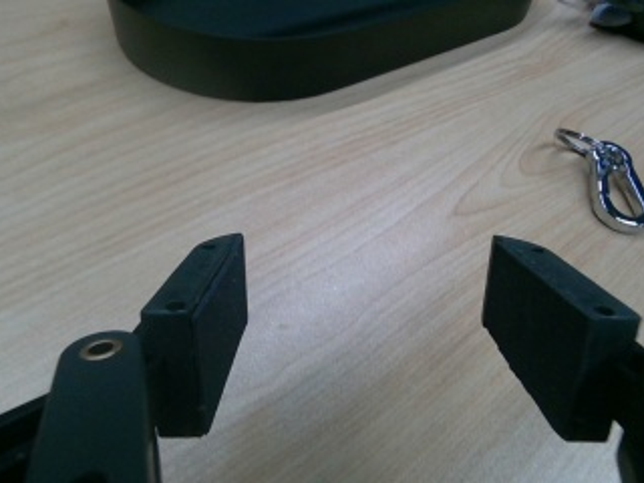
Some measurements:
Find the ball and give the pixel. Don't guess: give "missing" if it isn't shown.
missing
